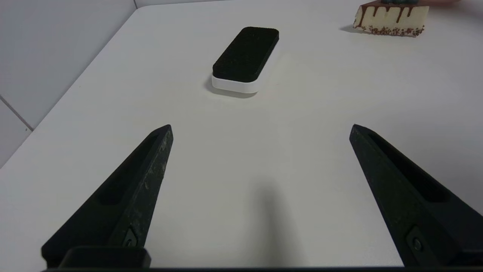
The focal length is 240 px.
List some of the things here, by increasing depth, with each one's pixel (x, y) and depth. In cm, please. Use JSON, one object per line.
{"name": "black and white eraser", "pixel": [245, 66], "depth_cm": 28.1}
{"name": "toy cake slice", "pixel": [399, 17], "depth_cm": 35.4}

